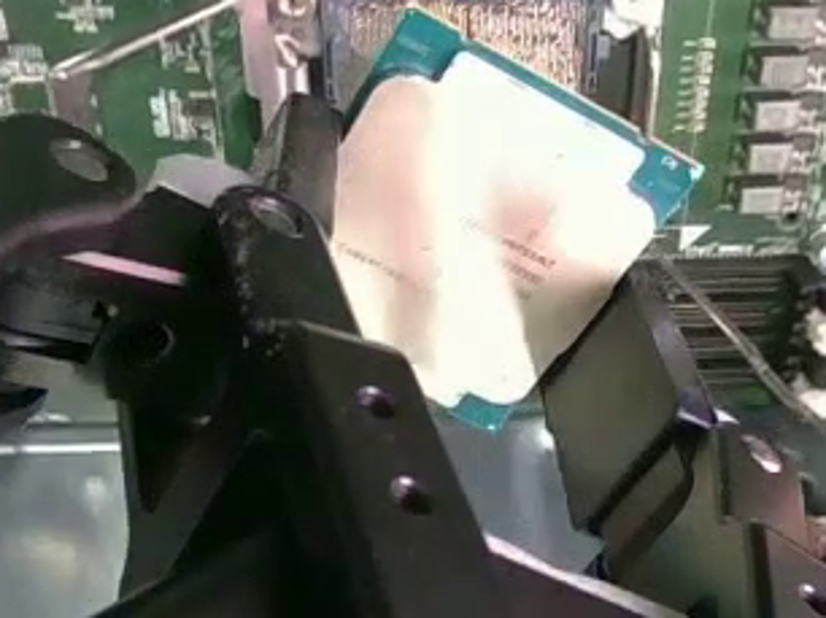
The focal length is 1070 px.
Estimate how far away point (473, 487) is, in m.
0.27
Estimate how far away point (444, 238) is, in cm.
14.4
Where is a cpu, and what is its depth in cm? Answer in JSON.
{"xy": [479, 236], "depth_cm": 14.4}
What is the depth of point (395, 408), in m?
0.09
